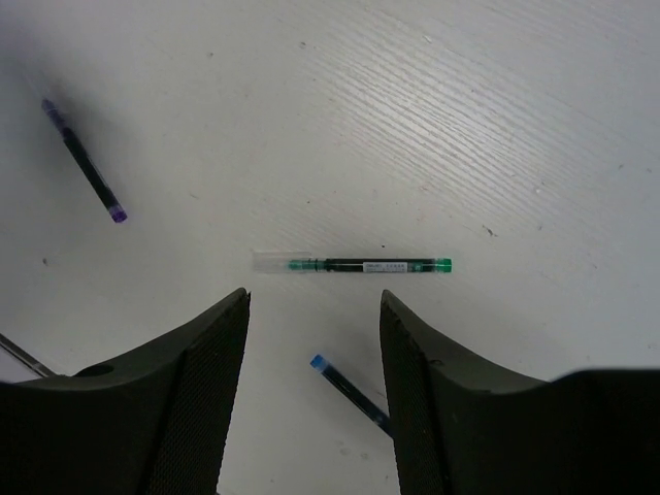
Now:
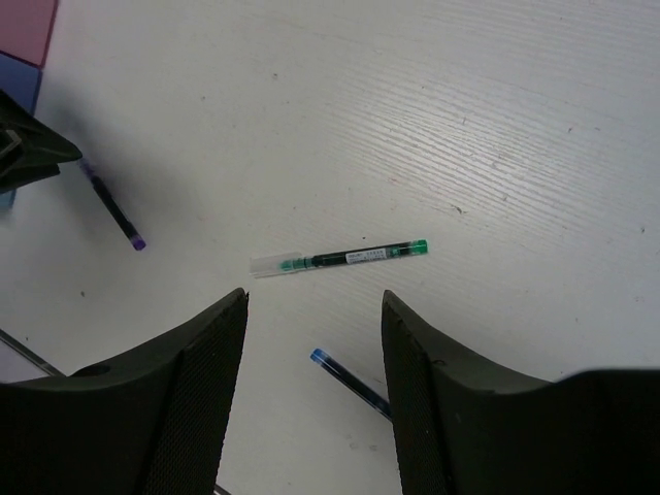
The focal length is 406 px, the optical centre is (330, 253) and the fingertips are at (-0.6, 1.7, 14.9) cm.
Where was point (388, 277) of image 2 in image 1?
[404, 290]
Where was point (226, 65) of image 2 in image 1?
[243, 19]
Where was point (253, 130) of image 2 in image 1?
[269, 105]
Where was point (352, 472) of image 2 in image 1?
[340, 477]
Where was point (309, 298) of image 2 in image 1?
[315, 301]
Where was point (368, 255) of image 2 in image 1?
[388, 267]
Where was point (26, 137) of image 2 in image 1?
out of view
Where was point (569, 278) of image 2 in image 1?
[589, 317]
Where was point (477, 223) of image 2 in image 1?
[507, 249]
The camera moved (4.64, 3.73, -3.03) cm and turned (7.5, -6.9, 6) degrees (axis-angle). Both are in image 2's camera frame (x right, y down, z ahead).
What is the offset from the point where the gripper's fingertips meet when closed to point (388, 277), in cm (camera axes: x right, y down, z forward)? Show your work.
Same point in image 1: (404, 290)
Lens distortion: small
With the camera's turn undone = (404, 290) rotated by (-7.5, 6.9, -6) degrees = (464, 335)
Shift in x = 464 − 388 = 76 px
Pixels from centre = 464 − 330 = 134 px
Depth = (focal length × move right − pixels from centre × move ahead) / shift = (406 × 4.64 − 134 × (-3.03)) / 76 = (1883.84 − (-406.02)) / 76 = 2289.86 / 76 = 30.1 cm
Right of the camera = (x − centre x) × depth / focal length = (388 − 330) × 30.1 / 406 = 4.3 cm
Down from the camera = (y − centre y) × depth / focal length = (277 − 253) × 30.1 / 406 = 1.8 cm
From the fingertips = (right, down, depth) − fingertips = (4.3, 1.8, 30.1) − (-0.6, 1.7, 14.9) = (4.9, 0.1, 15.2) cm
Between the fingers? no
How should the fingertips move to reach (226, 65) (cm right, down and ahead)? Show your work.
Same point in image 1: (243, 19)
Lens distortion: small
With the camera's turn undone = (243, 19) rotated by (-7.5, 6.9, -6) degrees = (277, 96)
Shift in x = 277 − 226 = 51 px
Pixels from centre = 277 − 330 = -53 px
Depth = (focal length × move right − pixels from centre × move ahead) / shift = (406 × 4.64 − (-53) × (-3.03)) / 51 = (1883.84 − 160.59) / 51 = 1723.25 / 51 = 33.8 cm
Right of the camera ≈ -8.7 cm
Down from the camera ≈ -15.8 cm
From the fingertips = (right, down, depth) − fingertips = (-8.7, -15.8, 33.8) − (-0.6, 1.7, 14.9) = (-8.1, -17.5, 18.9) cm
Between the fingers? no
